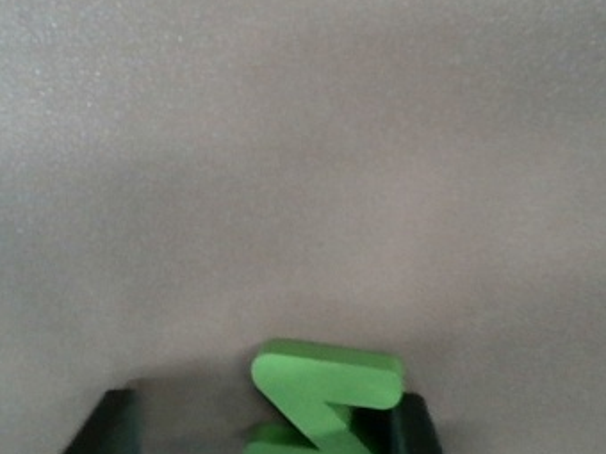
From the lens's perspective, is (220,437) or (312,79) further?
(220,437)

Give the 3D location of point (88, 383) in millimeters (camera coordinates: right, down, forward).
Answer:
(-48, 35, 158)

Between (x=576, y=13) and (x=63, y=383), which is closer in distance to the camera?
(x=576, y=13)

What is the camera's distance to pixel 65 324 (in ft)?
0.508

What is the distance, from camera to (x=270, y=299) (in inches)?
5.90

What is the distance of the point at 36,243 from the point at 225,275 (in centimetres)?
4.2

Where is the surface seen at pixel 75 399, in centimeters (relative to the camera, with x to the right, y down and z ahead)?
(-5.1, 3.9, 15.9)

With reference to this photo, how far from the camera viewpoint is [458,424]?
6.02 inches

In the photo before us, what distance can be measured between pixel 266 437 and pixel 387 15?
3.67 inches

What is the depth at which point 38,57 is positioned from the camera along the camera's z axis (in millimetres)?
141

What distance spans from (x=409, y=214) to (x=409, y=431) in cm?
4.4

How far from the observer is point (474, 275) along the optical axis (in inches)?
5.71

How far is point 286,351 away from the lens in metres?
0.146

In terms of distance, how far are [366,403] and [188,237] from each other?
0.167 ft

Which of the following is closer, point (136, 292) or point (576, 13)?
point (576, 13)

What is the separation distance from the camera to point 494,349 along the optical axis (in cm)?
14.8

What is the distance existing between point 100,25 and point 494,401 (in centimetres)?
11.5

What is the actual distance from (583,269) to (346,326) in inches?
2.00

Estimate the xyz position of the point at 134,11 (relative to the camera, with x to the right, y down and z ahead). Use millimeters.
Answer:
(-34, -44, 138)

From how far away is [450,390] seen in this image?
0.497 feet

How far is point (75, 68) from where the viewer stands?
14.1 cm
